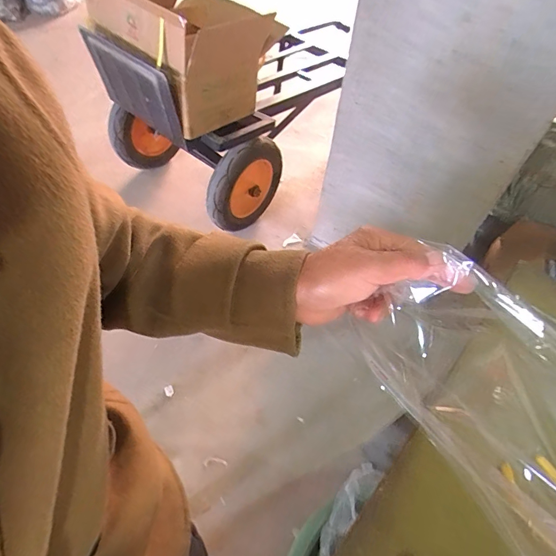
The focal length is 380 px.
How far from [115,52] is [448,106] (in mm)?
788

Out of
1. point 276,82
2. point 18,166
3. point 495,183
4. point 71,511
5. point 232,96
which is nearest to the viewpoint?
point 18,166

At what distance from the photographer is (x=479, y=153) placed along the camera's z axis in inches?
32.15

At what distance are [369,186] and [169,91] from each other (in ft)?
1.845

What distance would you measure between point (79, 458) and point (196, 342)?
3.063 ft

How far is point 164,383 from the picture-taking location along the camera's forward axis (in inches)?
42.60

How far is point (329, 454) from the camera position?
1.008m

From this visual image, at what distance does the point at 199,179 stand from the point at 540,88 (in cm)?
122.4

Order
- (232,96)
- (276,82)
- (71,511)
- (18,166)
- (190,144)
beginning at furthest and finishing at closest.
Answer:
(276,82) > (232,96) > (190,144) > (71,511) > (18,166)

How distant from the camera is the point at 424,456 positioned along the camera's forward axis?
34.9 cm

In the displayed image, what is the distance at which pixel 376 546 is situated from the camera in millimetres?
317

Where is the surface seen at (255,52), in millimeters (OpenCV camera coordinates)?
(-64, -635, 1070)

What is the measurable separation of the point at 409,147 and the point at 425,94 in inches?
4.96

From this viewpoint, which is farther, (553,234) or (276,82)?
(276,82)

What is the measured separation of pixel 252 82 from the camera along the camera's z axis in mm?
1120

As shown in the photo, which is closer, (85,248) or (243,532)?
(85,248)

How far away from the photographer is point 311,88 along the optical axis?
59.73 inches

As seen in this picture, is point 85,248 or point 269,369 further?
point 269,369

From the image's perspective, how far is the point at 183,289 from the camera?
30.5 cm

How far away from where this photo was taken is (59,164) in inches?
7.63

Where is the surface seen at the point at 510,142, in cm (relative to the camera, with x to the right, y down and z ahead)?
(46.7, -27.2, 77.0)

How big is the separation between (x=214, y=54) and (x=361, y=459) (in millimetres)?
1226

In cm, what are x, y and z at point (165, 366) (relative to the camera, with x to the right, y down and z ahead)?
(-32.3, 25.6, 110.5)
